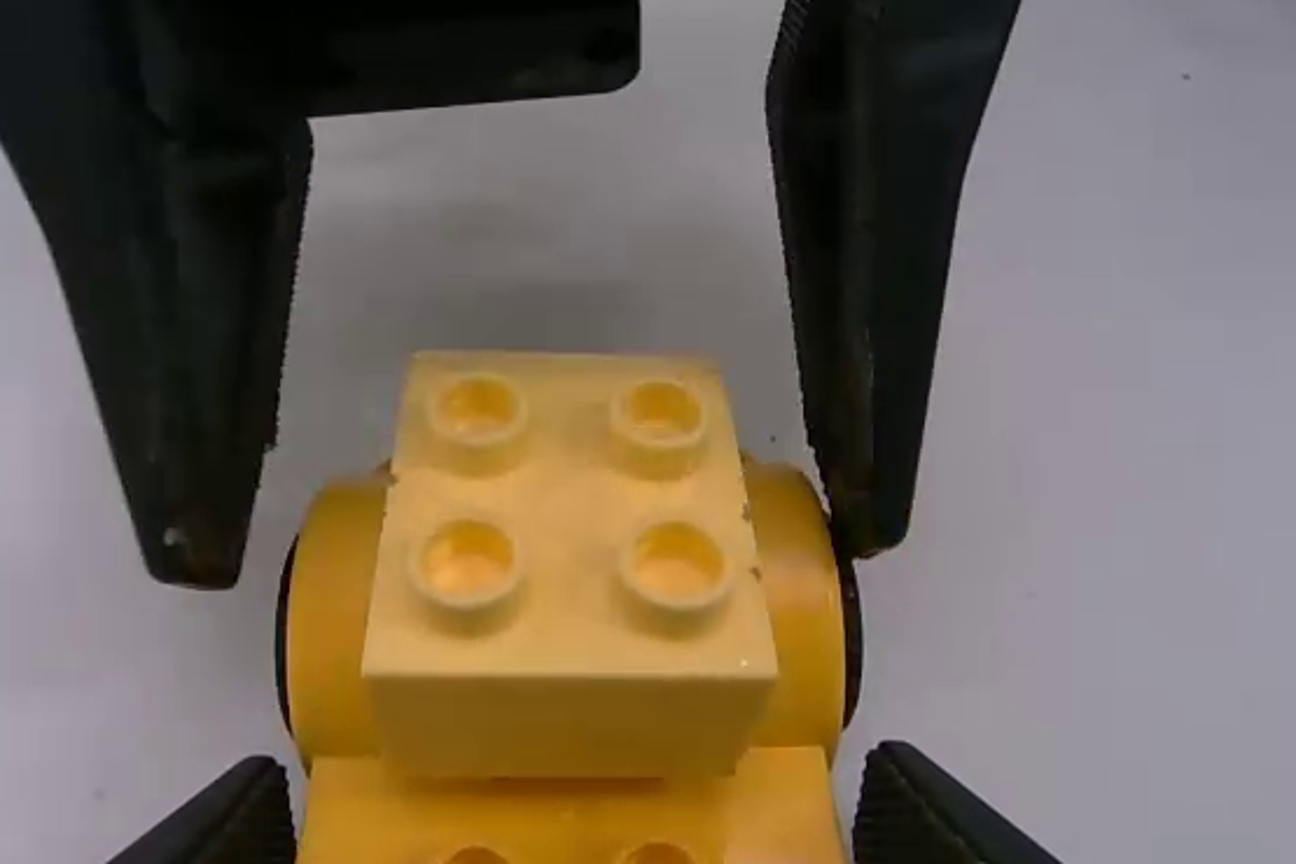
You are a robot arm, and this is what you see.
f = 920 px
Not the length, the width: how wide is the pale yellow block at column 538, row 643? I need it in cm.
3.2 cm.
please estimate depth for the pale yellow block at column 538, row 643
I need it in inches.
2.8 in.
